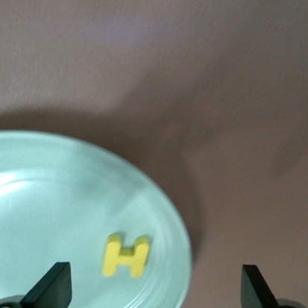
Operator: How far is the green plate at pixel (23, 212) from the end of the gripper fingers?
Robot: 99mm
